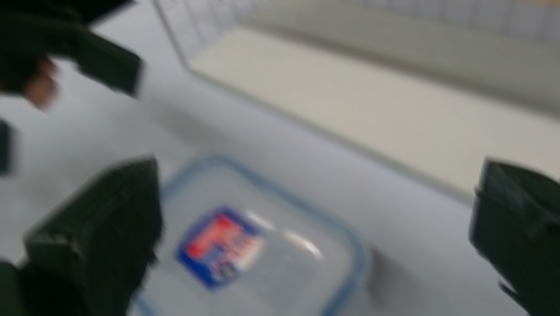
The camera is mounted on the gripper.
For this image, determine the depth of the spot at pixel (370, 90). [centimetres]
The spot at pixel (370, 90) sits about 29.2 cm away.

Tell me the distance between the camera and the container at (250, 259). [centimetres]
17.6 cm, roughly.

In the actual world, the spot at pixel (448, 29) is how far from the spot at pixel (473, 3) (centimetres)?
Straight line: 4.9 cm.

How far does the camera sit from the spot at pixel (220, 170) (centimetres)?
21.8 cm or so.

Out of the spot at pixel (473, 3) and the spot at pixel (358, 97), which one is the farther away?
the spot at pixel (473, 3)

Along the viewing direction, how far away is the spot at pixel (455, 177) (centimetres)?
I'd estimate 22.7 cm.

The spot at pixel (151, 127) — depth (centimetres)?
I'd say 34.2 cm.

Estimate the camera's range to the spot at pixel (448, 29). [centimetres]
Somewhere near 32.4 cm.

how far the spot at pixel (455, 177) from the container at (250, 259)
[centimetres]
~13.3 cm

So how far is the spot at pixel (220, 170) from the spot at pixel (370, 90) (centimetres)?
About 14.0 cm apart.

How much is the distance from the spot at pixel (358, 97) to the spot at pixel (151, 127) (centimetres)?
They're about 18.3 cm apart.

